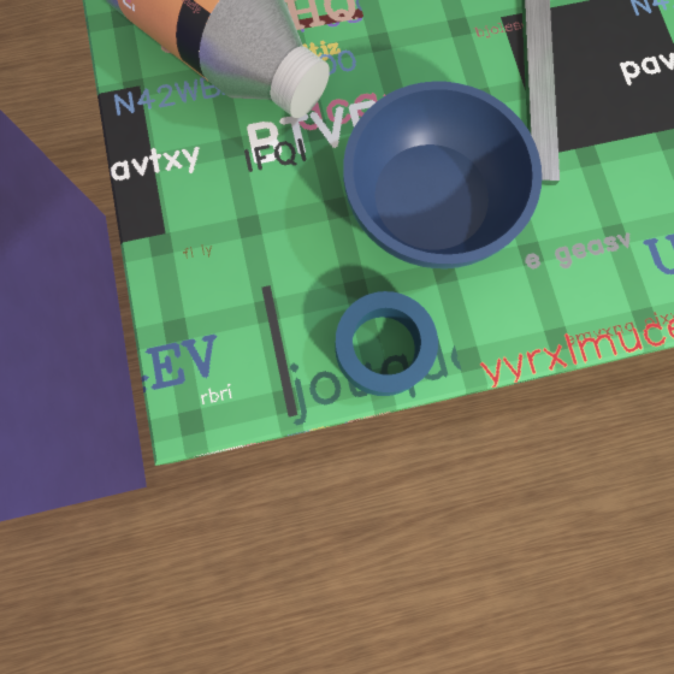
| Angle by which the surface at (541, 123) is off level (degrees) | 0° |
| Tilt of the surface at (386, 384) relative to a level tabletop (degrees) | 0° |
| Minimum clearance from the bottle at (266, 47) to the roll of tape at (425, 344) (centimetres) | 9.9 cm |
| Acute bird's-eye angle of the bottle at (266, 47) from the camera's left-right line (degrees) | 40° |
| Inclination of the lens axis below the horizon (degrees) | 79° |
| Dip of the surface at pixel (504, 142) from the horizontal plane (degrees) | 72° |
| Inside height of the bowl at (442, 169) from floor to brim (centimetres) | 2.7 cm |
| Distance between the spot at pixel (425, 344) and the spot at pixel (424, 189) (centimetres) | 8.5 cm |
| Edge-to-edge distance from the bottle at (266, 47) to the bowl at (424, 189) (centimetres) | 3.2 cm |
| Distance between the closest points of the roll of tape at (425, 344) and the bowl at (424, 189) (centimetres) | 1.5 cm |
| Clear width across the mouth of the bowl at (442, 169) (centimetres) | 8.4 cm |
